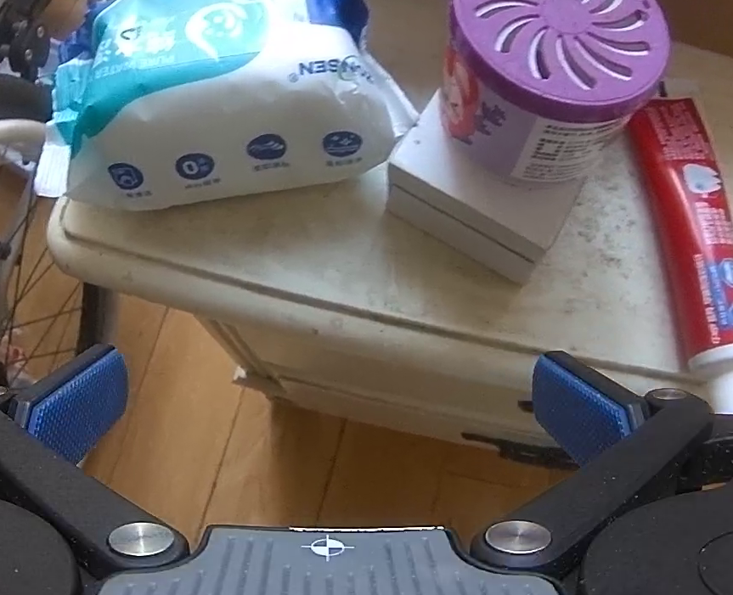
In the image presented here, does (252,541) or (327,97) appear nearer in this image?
(252,541)

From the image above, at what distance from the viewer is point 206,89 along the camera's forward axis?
181mm

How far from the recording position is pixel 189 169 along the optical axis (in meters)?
0.202

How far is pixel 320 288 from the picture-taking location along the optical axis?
22.0cm

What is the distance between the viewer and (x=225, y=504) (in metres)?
0.714

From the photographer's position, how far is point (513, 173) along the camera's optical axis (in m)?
0.189

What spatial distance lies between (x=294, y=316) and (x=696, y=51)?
220 millimetres

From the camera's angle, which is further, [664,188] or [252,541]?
[664,188]

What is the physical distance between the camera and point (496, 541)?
67 mm

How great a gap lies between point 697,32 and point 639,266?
0.121m

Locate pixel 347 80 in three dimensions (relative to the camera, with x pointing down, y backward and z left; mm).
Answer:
(-67, -187, 5)

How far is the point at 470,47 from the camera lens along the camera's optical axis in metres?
0.155

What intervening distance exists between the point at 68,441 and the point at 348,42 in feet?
0.478

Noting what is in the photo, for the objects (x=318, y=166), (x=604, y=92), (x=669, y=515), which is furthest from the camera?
(x=318, y=166)

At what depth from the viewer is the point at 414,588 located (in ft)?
0.198

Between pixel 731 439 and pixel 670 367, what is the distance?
13.9 cm

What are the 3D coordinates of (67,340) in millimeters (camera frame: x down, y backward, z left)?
(58, -680, 344)

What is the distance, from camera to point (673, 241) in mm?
216

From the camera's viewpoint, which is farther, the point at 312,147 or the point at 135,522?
the point at 312,147

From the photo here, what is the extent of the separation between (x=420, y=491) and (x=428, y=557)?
0.693 meters

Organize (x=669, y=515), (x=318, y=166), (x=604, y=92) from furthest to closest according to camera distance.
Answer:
(x=318, y=166) > (x=604, y=92) > (x=669, y=515)

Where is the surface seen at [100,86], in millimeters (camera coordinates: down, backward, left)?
(-65, -179, 84)
